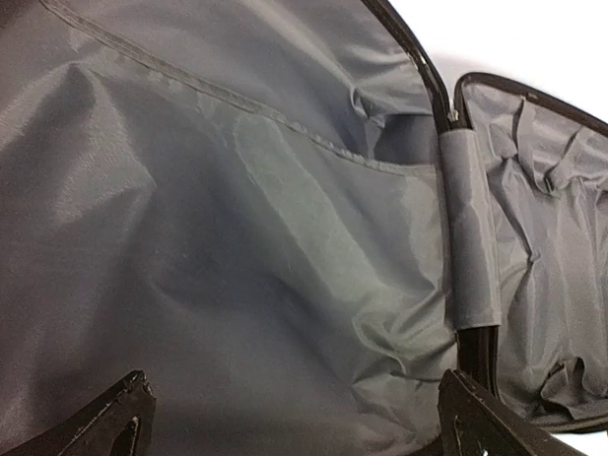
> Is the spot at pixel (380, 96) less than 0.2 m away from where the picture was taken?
no
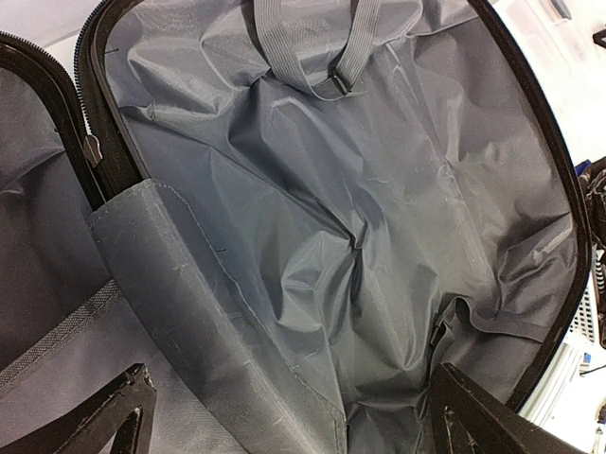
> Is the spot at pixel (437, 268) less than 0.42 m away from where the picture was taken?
yes
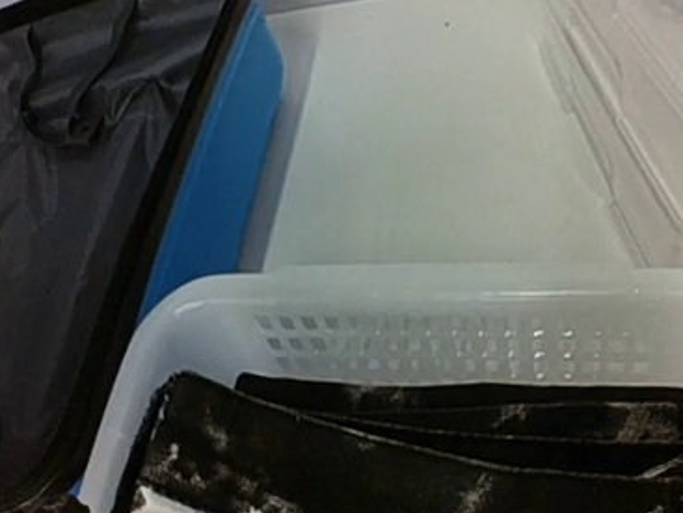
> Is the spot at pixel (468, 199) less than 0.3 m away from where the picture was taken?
no
